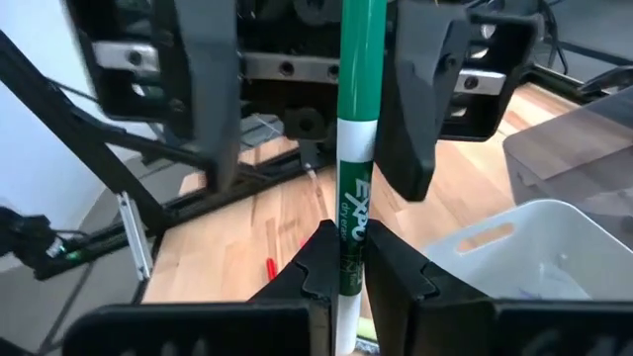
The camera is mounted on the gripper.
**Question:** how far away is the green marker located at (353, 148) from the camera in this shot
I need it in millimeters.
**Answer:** 88 mm

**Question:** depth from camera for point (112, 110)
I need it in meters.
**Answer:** 0.139 m

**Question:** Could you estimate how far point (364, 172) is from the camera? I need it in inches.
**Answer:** 3.6 in

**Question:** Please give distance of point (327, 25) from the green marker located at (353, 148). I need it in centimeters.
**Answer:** 6.9 cm

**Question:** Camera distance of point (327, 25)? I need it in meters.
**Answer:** 0.130 m

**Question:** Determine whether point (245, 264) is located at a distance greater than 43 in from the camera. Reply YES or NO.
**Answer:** NO

